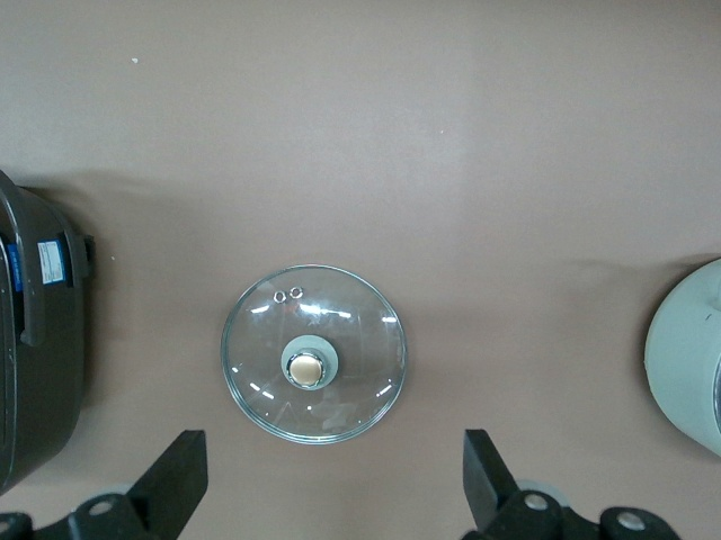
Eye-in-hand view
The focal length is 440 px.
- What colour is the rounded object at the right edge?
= It is a pale mint green.
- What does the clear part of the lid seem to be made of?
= Glass
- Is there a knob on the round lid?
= Yes, in the middle
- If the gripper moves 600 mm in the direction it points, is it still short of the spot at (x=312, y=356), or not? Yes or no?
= No.
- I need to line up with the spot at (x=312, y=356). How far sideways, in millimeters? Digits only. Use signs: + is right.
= -50
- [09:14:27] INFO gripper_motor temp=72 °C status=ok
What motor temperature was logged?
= 72 °C
